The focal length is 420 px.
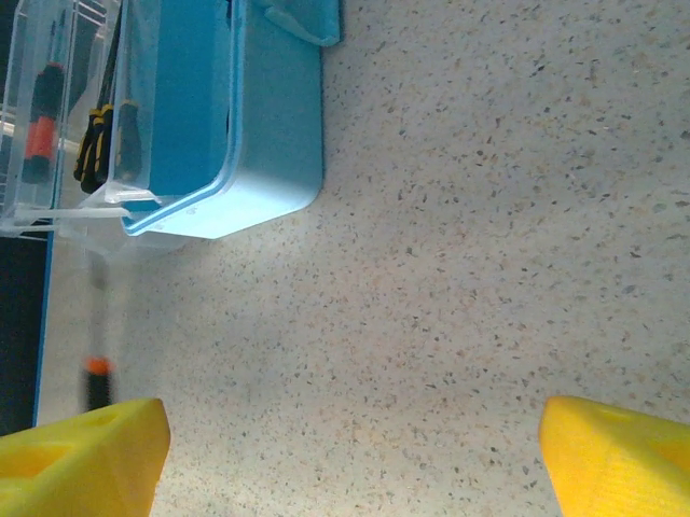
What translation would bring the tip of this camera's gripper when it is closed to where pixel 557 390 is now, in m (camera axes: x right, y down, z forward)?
(0.082, 0.016, 0.072)

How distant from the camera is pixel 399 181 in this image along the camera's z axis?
0.756 feet

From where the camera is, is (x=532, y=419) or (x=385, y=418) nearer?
(x=532, y=419)

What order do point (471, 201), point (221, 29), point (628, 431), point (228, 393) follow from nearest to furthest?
point (628, 431) → point (471, 201) → point (228, 393) → point (221, 29)

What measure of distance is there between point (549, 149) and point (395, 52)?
11.4 cm

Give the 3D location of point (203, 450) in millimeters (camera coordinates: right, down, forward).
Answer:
(-112, 147, 328)

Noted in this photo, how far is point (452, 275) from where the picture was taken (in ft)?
0.66

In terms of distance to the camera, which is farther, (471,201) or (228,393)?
(228,393)

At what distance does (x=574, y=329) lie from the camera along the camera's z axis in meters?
0.16

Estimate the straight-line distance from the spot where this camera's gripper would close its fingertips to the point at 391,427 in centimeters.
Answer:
13.3

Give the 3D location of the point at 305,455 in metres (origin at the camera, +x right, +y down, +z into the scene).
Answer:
(-0.025, 0.116, 0.253)

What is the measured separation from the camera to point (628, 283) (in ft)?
0.50

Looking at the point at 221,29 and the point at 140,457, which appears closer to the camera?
the point at 140,457

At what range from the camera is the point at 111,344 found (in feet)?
1.58

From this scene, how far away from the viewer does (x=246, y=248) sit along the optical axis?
0.32m

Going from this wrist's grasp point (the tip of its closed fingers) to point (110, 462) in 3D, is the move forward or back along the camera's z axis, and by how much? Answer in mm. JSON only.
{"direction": "back", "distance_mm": 20}

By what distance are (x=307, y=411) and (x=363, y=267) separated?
0.10 meters

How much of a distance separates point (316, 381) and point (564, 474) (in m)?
0.18

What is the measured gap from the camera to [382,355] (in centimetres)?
22.4

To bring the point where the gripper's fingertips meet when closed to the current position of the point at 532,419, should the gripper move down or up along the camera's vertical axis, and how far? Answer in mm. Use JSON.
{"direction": "down", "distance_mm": 29}

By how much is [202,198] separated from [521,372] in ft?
0.59

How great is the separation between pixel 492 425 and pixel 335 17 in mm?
253

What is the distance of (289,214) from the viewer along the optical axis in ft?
0.95

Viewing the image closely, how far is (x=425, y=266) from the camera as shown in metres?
0.21

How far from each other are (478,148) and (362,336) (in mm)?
115

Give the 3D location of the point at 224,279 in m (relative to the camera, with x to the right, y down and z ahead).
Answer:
(-0.097, 0.013, 0.336)

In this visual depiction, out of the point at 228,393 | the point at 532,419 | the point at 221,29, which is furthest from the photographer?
the point at 221,29
